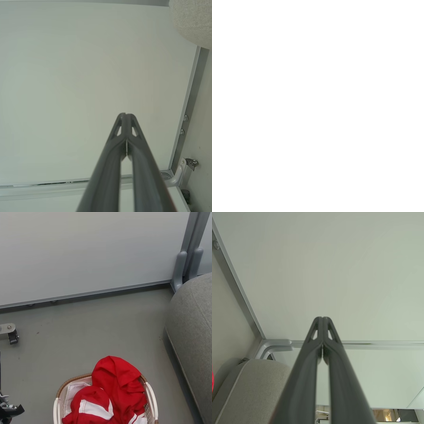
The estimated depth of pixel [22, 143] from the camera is 81.0 cm.
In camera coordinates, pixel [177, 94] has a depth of 70.1 cm.
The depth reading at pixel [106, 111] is 73.8 cm.
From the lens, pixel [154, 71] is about 64.9 cm away.
